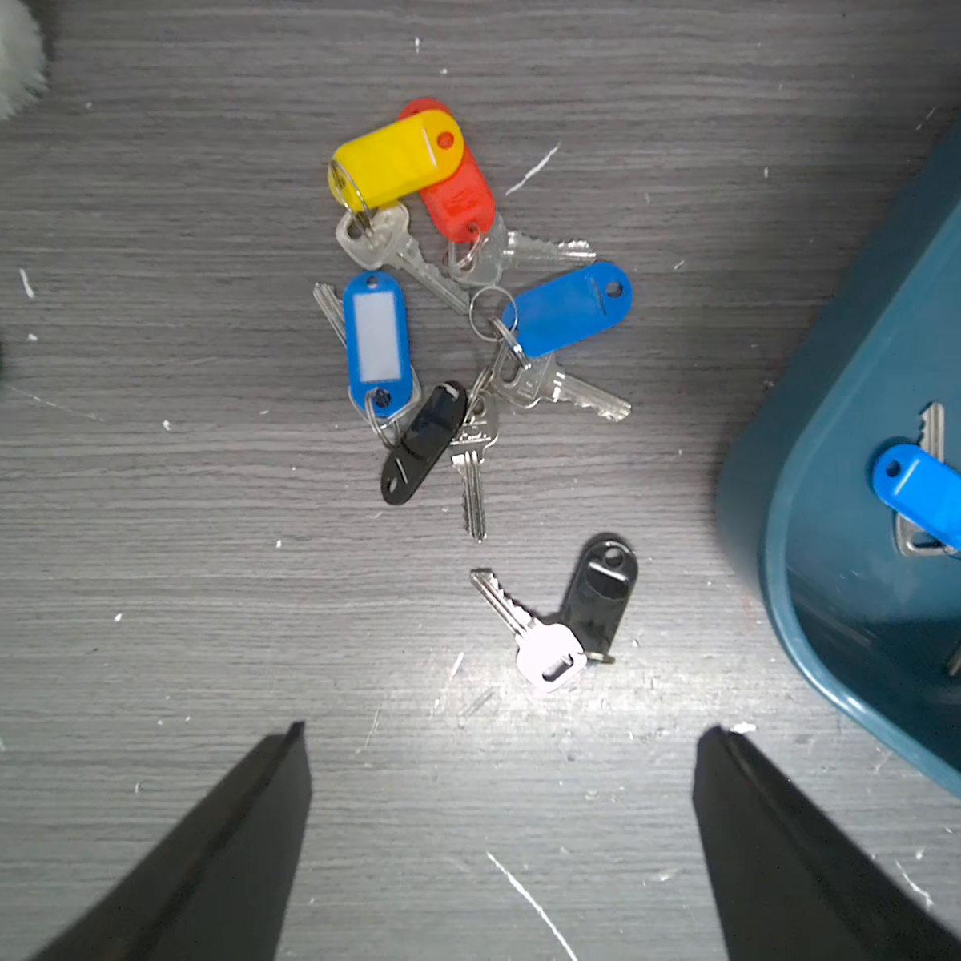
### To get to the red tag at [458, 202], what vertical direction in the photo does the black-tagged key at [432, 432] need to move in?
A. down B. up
B. up

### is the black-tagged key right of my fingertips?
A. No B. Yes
A. No

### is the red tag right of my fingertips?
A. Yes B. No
B. No

